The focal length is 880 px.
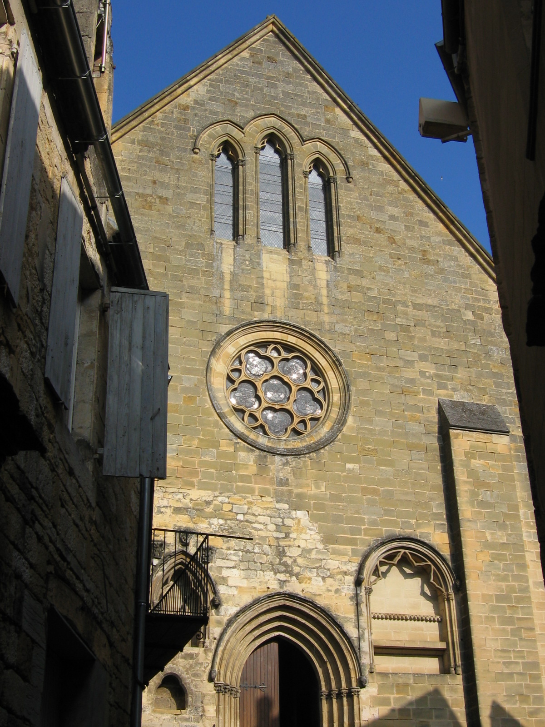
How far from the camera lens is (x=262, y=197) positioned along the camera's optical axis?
14586mm

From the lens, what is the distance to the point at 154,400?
6402mm

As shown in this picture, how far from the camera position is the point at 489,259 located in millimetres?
14969

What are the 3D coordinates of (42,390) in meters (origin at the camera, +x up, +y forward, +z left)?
(-0.15, 4.75, 1.24)

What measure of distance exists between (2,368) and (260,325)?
9.23m

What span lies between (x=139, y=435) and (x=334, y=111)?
11083 millimetres

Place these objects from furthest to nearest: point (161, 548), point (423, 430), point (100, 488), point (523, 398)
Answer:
point (423, 430) > point (161, 548) > point (523, 398) > point (100, 488)

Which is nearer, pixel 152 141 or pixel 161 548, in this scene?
pixel 161 548

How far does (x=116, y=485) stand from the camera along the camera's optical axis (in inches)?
263

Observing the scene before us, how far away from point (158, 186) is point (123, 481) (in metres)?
7.78

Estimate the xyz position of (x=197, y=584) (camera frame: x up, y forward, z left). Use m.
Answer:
(-2.67, 10.67, 0.91)

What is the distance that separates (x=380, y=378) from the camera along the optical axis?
523 inches

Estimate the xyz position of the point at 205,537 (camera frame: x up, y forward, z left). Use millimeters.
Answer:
(-2131, 10789, 825)

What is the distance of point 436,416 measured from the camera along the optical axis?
43.3ft

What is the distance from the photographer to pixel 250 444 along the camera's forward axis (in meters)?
12.2

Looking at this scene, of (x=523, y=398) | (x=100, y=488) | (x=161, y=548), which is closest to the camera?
(x=100, y=488)

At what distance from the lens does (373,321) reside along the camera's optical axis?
13.8 metres

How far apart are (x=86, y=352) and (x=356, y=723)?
6.81 metres

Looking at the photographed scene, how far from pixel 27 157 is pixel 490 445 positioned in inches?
385

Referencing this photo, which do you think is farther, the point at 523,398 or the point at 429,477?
the point at 429,477

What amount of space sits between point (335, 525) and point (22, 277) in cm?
815

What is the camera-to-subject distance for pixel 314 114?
15578 millimetres
